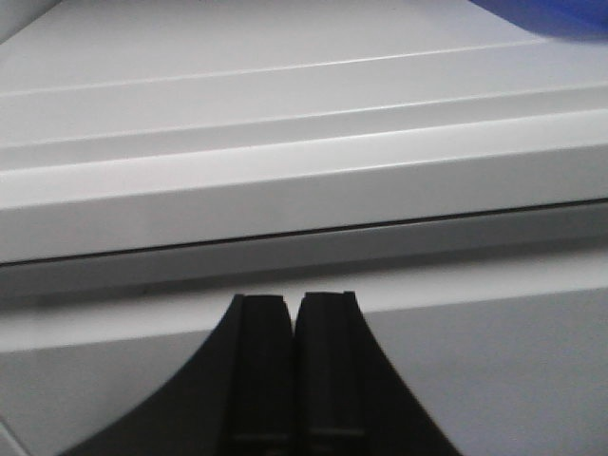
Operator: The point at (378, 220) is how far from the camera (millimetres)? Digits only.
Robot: 173
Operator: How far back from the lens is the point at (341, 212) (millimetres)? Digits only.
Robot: 169
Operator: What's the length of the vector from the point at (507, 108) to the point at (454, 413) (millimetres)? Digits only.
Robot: 155
